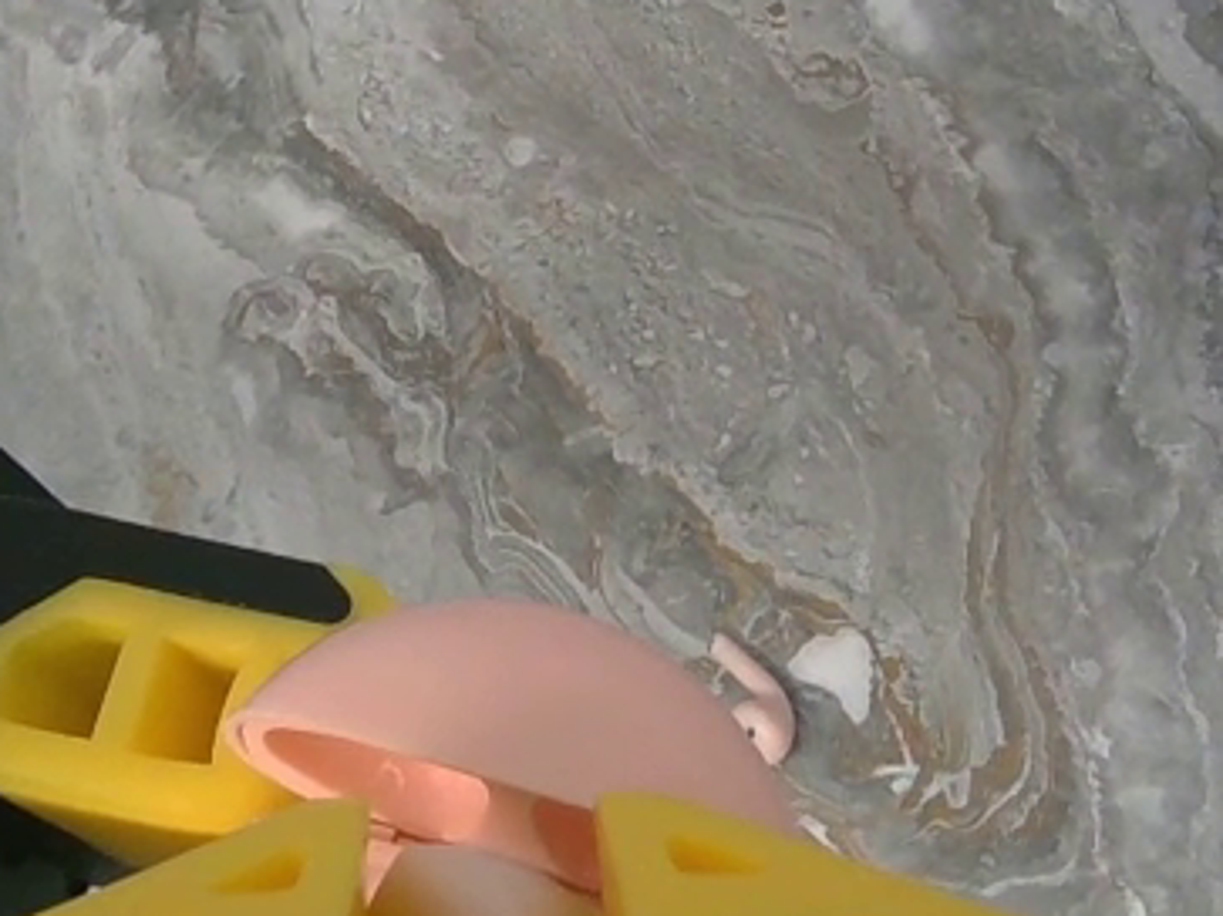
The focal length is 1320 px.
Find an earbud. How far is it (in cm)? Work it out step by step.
Position in the image: (763, 695)
Edges: (715, 639), (788, 748)
Size in pixels = √((788 − 715)² + (748 − 639)²) = 131 px
Real size ≈ 3.0 cm
Distance = focal length × real size ÷ size in pixels = 1320 × 3.0 ÷ 131 = 30.2 cm
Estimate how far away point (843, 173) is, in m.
0.354
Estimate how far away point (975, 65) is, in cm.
34.8
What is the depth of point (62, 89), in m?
0.512
